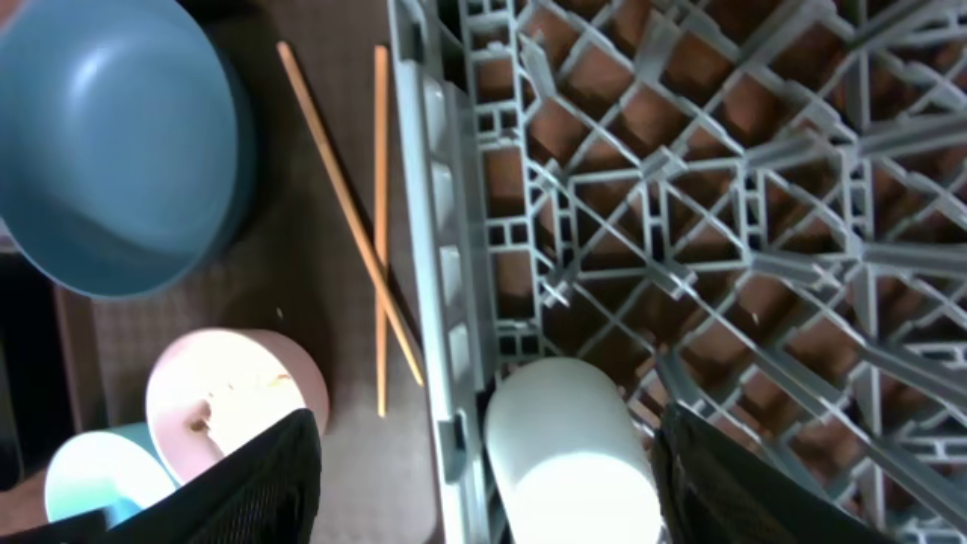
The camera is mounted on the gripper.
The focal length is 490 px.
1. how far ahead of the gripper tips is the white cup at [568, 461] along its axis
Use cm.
around 6.5 cm
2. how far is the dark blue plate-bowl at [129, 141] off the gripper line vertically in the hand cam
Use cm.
0.9 cm up
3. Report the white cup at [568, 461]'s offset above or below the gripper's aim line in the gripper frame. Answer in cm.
7.0 cm down
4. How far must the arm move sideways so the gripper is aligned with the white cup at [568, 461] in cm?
3.3 cm to the right
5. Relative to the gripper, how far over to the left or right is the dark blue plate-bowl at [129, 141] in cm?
25.8 cm to the left
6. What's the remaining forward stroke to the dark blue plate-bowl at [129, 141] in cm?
around 28.9 cm
